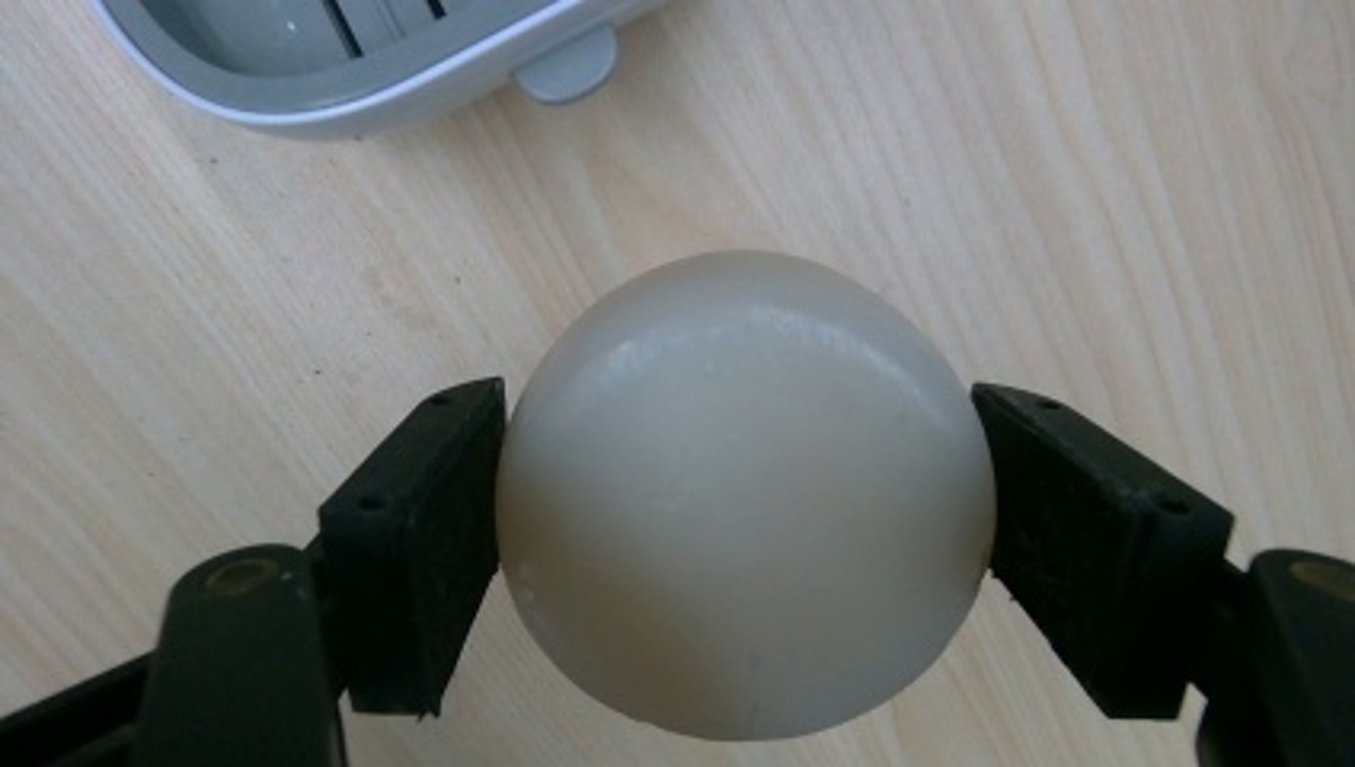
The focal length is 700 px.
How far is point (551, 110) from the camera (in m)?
0.168
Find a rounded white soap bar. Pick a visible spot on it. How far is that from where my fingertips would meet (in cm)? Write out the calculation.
Where the fingertips would meet: at (731, 423), depth ≈ 11.2 cm
Rounded white soap bar: at (746, 471), depth ≈ 7.6 cm
Forward = object depth - fingertip depth = 7.6 - 11.2 = -3.6 cm
Right of the fingertips ≈ -0.1 cm
Down from the fingertips ≈ 0.3 cm
Total distance = sqrt(forward^2 + right^2 + down^2) = sqrt((-3.6)^2 + (-0.1)^2 + 0.3^2) = 3.6 cm
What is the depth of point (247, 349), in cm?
17.3
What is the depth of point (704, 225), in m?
0.180
